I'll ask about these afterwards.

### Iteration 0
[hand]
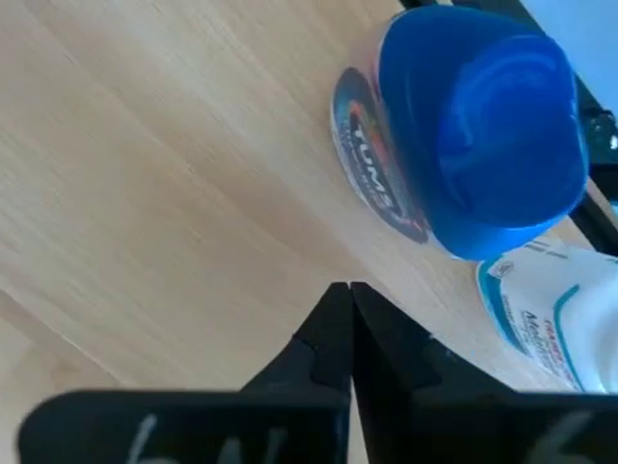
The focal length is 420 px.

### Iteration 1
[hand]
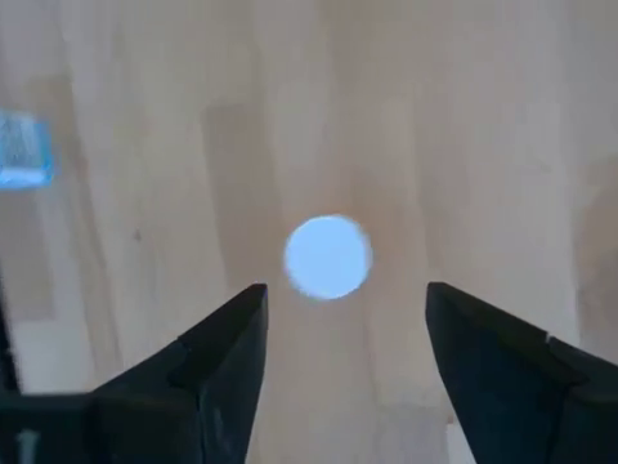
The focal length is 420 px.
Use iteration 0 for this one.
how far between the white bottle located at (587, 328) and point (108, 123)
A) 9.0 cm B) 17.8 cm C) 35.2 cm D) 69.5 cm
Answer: B)

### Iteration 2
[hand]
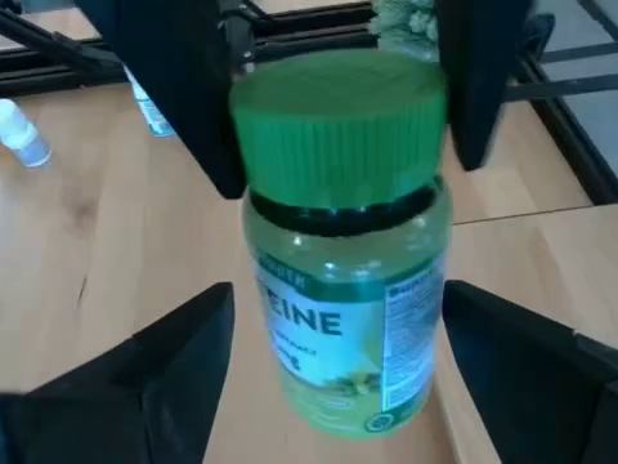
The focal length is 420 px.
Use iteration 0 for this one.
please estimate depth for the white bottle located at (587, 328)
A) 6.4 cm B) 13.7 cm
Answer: B)
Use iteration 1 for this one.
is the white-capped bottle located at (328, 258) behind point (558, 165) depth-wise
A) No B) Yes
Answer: A)

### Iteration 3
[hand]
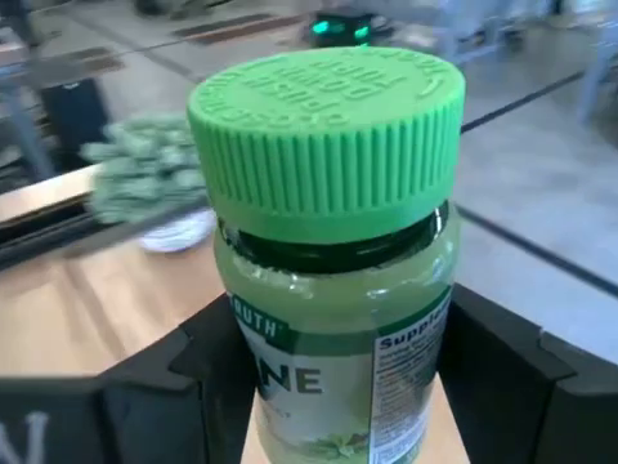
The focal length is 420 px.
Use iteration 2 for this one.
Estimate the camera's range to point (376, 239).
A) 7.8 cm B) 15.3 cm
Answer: A)
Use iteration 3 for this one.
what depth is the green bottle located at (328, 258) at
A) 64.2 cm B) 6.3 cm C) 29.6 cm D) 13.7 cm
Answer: B)
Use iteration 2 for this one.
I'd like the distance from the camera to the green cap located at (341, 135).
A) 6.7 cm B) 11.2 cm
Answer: A)
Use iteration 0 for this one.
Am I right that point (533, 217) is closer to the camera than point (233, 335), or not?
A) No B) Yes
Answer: B)
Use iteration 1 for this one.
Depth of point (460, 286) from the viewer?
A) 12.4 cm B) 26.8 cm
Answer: B)
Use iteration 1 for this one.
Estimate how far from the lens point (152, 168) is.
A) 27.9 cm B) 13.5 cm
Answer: A)
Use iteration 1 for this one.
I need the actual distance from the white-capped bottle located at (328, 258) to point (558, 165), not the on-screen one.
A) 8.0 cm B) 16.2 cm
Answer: B)
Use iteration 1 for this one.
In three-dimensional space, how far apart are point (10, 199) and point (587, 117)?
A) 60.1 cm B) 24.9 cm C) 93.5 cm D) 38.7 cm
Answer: D)
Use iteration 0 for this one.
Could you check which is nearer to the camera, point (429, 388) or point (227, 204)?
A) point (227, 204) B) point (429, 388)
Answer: B)
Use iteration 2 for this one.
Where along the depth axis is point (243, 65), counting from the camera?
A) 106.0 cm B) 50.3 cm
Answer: B)
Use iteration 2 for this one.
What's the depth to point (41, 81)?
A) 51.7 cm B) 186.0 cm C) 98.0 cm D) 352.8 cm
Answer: A)
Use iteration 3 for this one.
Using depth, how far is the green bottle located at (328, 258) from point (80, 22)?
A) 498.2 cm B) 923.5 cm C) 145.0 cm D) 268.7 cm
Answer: A)
